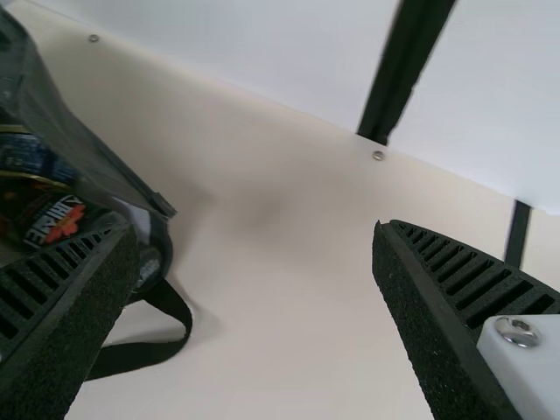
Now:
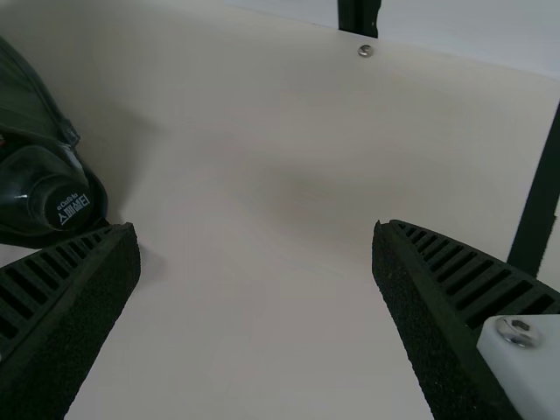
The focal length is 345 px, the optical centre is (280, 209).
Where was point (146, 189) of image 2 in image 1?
[199, 253]
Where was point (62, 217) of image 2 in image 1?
[140, 281]
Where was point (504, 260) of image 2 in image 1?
hidden
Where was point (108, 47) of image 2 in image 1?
[151, 115]
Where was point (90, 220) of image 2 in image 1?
[154, 280]
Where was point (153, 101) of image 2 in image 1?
[199, 172]
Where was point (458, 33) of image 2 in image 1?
[448, 156]
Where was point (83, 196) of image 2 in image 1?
[156, 261]
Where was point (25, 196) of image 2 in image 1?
hidden
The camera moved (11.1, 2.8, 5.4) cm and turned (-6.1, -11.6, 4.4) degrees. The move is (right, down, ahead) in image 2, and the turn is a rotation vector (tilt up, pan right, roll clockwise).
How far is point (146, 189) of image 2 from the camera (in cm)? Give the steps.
In image 1: (199, 253)
Lens distortion: small
Without the rotation = (199, 253) rotated by (6.1, 11.6, -4.4) degrees = (273, 219)
Disparity in x = 273 - 146 = 127 px
Pixels from centre = 273 - 280 = -7 px
Depth = (focal length × move right - pixels from centre × move ahead) / disparity = (345 × 11.1 - (-7) × 5.4) / 127 = (3829.5 - (-37.8)) / 127 = 3867.3 / 127 = 30.5 cm
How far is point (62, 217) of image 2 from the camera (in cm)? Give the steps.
In image 1: (140, 281)
Lens distortion: small
Without the rotation = (140, 281) rotated by (6.1, 11.6, -4.4) degrees = (222, 248)
Disparity in x = 222 - 62 = 160 px
Pixels from centre = 222 - 280 = -58 px
Depth = (focal length × move right - pixels from centre × move ahead) / disparity = (345 × 11.1 - (-58) × 5.4) / 160 = (3829.5 - (-313.2)) / 160 = 4142.7 / 160 = 25.9 cm
